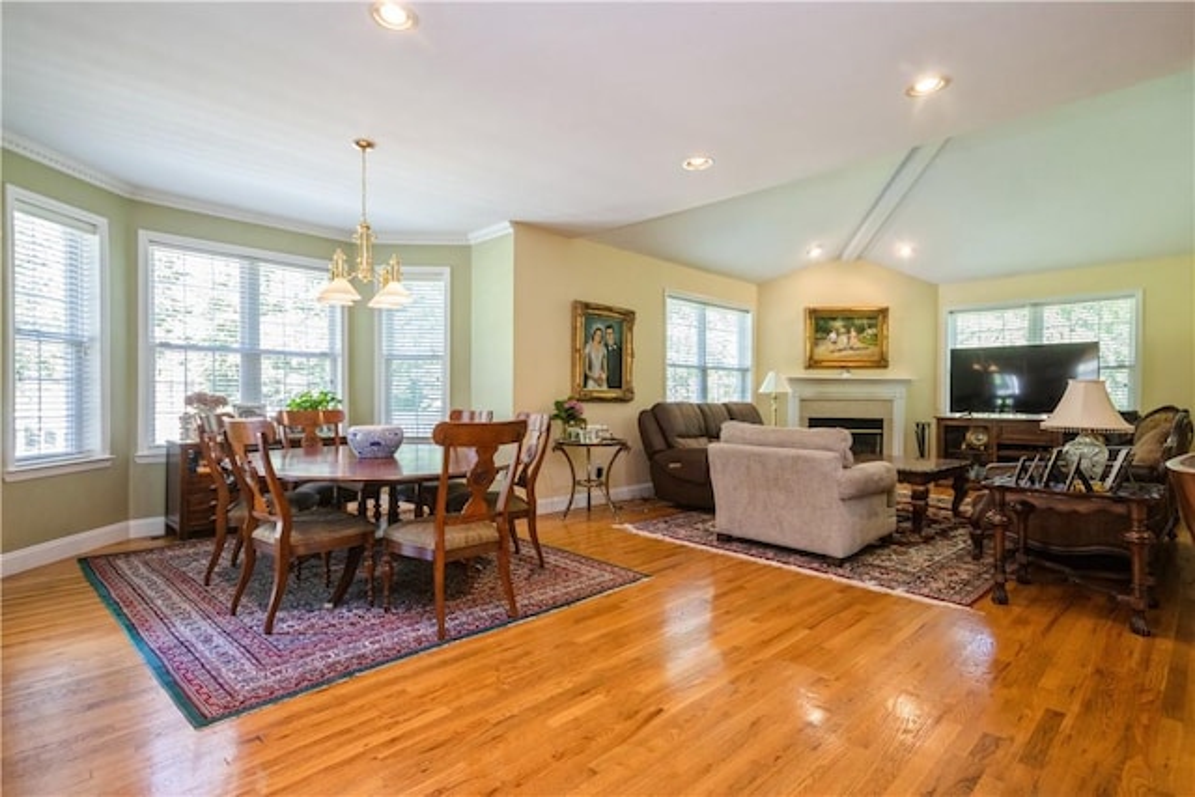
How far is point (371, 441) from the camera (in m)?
3.316
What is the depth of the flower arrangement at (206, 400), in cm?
458.2
